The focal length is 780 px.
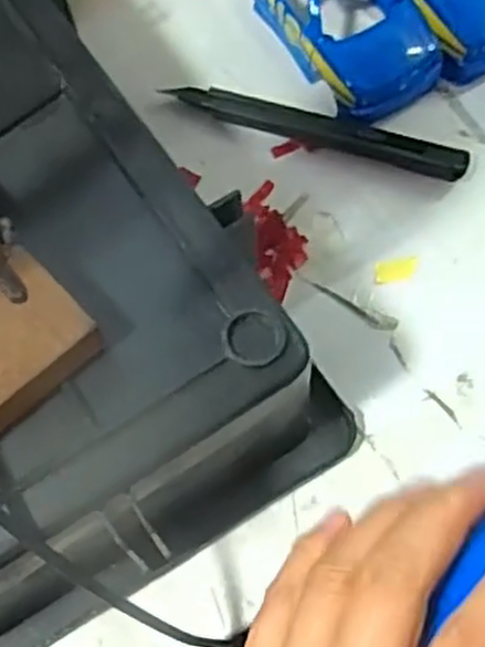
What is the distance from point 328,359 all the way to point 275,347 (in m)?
0.098

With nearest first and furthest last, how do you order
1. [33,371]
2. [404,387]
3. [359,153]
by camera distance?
[33,371], [404,387], [359,153]

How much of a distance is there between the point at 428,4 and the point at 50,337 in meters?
0.254

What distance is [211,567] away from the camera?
12.35 inches

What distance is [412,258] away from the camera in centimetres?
36.6

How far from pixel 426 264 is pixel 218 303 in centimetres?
13.9

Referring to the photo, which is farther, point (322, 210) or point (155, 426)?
point (322, 210)

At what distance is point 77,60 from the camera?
0.972 feet

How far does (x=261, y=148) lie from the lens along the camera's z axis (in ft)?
1.268

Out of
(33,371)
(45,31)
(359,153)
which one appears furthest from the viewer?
(359,153)

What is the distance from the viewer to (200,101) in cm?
39.6

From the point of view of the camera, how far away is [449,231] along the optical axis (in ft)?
1.213

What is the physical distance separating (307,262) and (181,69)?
0.120 metres

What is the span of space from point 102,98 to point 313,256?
0.402 feet

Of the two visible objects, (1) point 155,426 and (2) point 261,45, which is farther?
(2) point 261,45

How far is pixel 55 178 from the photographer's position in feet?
0.934

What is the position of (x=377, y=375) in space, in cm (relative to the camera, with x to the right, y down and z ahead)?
(5.7, 2.3, 34.5)

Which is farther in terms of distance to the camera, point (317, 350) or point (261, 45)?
point (261, 45)

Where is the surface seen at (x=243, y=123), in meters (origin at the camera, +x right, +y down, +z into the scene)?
(-0.001, -0.094, 0.393)

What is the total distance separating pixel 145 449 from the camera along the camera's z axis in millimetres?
244

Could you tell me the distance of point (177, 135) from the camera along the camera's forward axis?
15.30 inches

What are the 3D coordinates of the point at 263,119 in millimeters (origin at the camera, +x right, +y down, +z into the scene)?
(8, -95, 392)

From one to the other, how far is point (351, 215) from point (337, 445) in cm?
10.9
